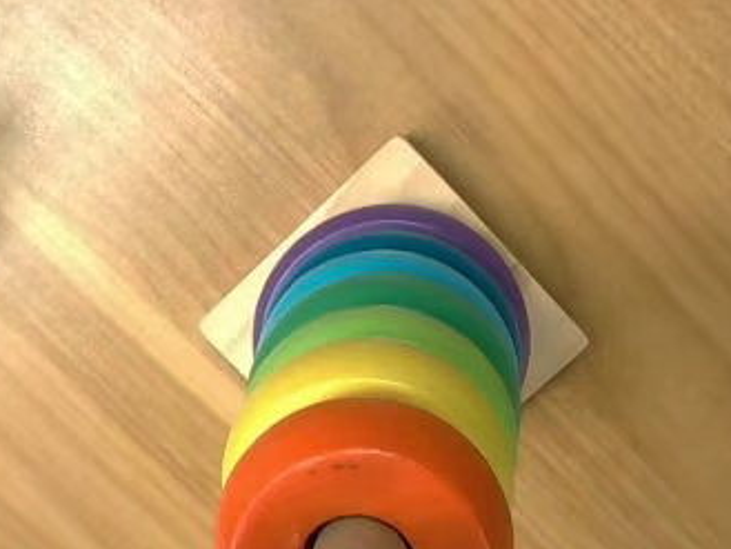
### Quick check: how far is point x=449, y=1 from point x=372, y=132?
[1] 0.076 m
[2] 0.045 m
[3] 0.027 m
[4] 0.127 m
2

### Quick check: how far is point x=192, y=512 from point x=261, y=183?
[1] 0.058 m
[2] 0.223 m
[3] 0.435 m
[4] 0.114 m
4

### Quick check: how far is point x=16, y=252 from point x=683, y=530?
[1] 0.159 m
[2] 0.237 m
2

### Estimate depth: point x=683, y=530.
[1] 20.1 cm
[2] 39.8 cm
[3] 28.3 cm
3

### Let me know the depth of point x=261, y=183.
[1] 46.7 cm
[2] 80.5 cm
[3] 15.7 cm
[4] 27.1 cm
4

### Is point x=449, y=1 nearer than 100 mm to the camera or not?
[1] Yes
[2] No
2

